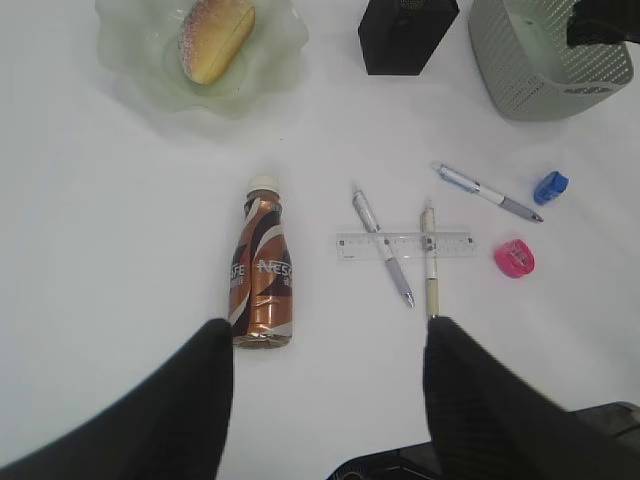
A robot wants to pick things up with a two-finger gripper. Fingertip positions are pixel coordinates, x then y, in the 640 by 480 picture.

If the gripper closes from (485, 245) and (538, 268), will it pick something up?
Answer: Yes

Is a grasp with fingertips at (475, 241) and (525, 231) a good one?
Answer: No

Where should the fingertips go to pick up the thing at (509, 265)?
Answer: [[498, 236], [527, 284]]

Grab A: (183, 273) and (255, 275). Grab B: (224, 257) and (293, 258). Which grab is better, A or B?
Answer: B

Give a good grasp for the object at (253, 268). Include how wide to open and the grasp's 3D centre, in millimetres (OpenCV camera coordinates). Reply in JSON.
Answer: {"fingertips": [[220, 255], [298, 259]], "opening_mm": 74, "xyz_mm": [-58, 32, 467]}

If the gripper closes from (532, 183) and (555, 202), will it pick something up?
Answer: Yes

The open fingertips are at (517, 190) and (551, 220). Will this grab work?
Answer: No

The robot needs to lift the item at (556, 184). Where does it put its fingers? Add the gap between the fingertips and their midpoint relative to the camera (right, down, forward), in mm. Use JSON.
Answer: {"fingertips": [[530, 181], [557, 202]], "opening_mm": 41, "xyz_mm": [270, -38, 599]}

